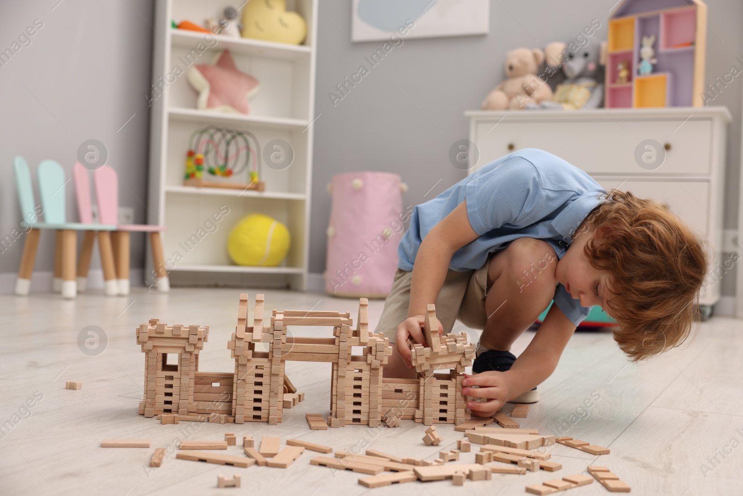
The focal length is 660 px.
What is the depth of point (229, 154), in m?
2.846
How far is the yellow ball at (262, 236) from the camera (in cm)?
270.5
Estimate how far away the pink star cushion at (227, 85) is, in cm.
276.2
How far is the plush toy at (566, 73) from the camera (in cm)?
247.9
